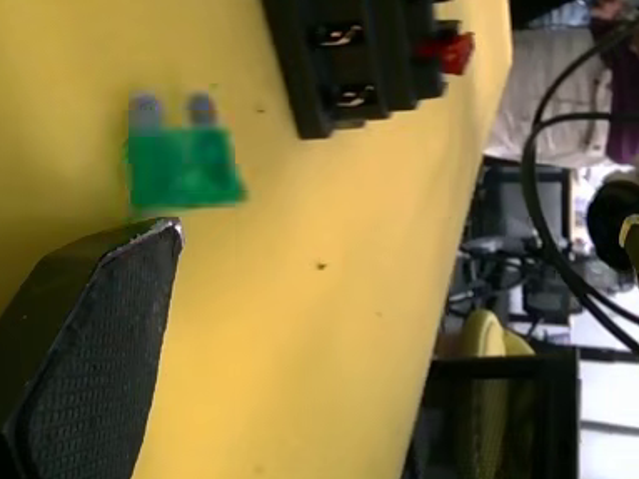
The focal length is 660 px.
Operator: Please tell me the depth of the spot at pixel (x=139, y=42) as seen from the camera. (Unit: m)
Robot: It's roughly 0.101 metres from the lens.
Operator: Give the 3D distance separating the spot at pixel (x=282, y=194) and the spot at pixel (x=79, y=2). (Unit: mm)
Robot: I get 67 millimetres.
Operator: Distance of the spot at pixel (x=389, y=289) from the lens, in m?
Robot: That's 0.217 metres.
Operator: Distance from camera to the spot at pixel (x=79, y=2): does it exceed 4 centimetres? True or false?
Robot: True
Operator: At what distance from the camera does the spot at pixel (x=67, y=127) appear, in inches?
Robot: Close to 3.5 inches.
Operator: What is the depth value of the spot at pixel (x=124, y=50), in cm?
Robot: It's about 9.7 centimetres away.
